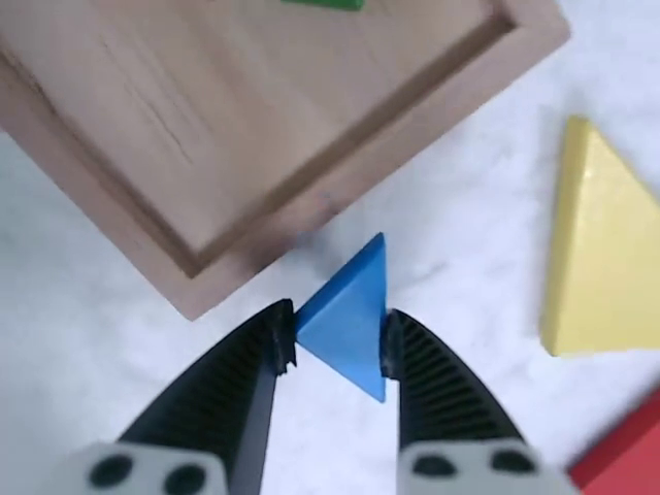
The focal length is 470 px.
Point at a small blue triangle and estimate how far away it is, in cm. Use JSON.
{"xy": [348, 308], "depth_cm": 12.2}
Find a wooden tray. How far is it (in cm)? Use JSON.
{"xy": [155, 241], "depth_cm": 14.4}
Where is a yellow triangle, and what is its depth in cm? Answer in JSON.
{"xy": [603, 259], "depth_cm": 14.9}
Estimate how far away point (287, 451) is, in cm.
18.5
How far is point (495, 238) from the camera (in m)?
0.156
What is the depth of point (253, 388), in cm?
9.5
